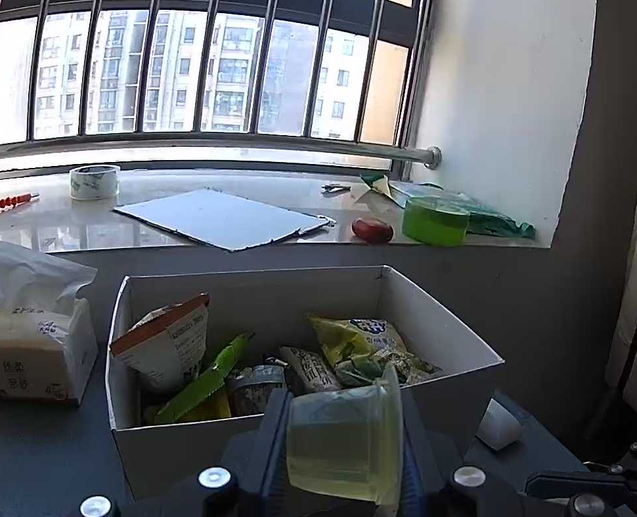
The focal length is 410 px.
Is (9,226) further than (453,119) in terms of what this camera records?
No

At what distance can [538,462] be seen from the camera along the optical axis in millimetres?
331

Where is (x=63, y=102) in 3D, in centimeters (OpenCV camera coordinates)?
(-54.6, -34.6, 69.3)

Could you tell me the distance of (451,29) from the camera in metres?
0.928

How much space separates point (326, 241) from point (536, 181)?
500mm

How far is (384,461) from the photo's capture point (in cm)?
8.8

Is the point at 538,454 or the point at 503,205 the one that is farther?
the point at 503,205

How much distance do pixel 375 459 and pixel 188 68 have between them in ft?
2.869

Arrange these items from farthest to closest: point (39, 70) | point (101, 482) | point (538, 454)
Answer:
point (39, 70)
point (538, 454)
point (101, 482)

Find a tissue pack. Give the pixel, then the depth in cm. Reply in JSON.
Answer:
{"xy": [31, 348], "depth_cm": 30.1}

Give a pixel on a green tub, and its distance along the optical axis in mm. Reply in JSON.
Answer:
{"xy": [435, 221], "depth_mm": 570}

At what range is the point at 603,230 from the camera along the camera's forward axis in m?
0.740

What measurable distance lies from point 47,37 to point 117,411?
85.0 cm

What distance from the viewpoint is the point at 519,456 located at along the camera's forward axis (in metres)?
0.339

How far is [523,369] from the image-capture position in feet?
2.687

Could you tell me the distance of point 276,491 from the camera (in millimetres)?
79

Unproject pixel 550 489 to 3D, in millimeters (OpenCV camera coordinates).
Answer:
(114, 111, 150)

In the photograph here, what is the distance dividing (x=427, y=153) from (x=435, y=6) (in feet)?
1.503

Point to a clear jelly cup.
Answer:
(340, 449)

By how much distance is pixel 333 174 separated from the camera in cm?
107.1
